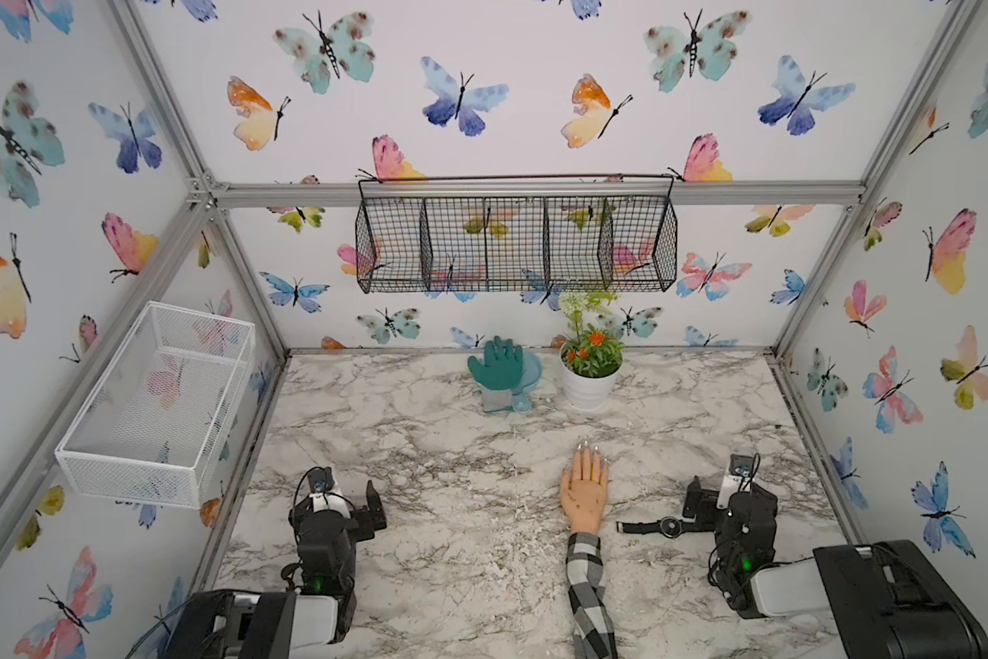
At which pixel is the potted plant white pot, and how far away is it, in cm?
(591, 362), 102.7 cm
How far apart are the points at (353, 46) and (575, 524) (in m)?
0.842
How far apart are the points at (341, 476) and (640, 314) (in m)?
0.740
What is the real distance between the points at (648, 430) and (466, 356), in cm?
43.4
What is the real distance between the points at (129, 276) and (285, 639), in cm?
63.2
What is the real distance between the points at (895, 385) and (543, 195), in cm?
69.6
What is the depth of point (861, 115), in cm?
87.0
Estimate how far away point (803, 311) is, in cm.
116.2
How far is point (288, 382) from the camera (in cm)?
118.5
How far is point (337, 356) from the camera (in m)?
1.248
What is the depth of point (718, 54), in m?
0.804
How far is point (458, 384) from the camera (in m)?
1.171
